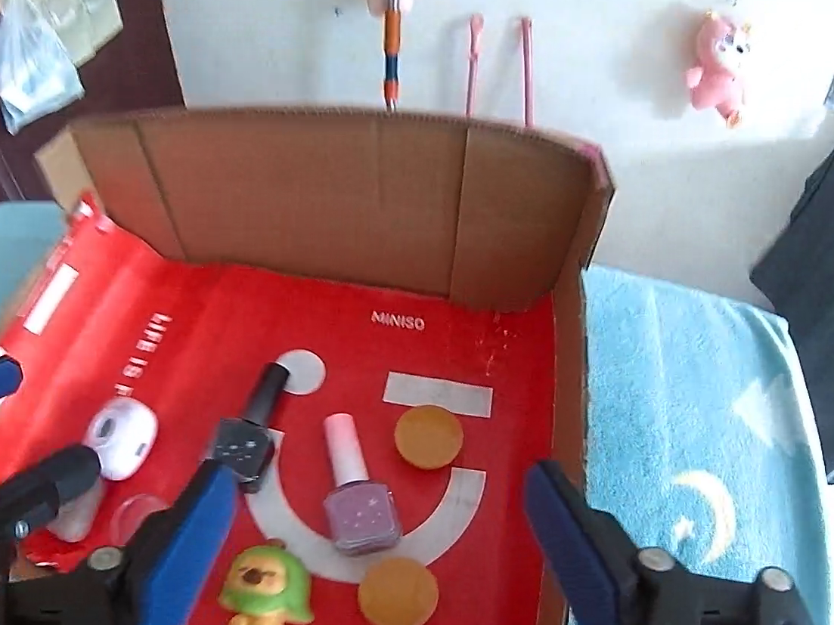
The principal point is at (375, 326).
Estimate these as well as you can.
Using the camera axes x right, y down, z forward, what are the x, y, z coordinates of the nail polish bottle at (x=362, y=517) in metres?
[-0.008, 0.085, 0.216]
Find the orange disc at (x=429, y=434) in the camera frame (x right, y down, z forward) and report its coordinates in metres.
[0.028, 0.049, 0.248]
